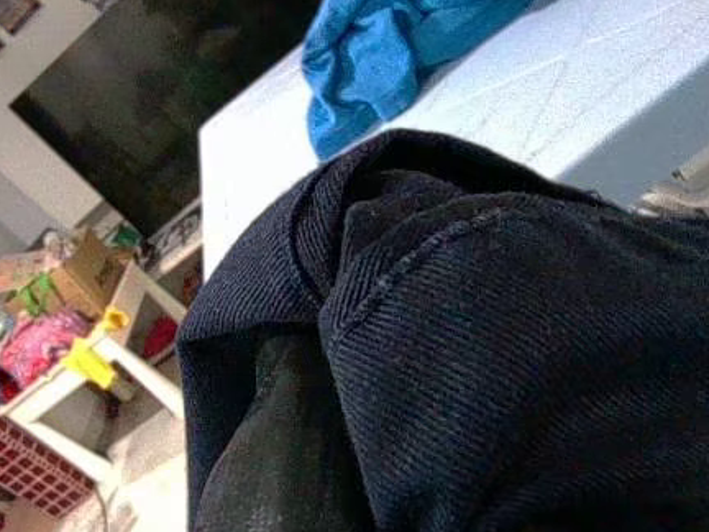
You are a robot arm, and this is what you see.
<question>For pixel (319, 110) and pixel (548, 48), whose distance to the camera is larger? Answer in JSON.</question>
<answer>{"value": "pixel (319, 110)"}</answer>
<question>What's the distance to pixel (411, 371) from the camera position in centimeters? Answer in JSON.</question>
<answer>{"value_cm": 5.8}</answer>
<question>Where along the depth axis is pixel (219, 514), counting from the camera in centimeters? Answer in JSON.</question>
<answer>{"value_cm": 6.1}</answer>
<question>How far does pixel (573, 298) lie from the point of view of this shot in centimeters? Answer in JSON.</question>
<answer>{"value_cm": 6.2}</answer>
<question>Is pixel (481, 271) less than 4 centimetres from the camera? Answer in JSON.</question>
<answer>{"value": false}</answer>
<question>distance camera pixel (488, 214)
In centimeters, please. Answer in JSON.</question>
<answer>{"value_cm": 6.7}</answer>
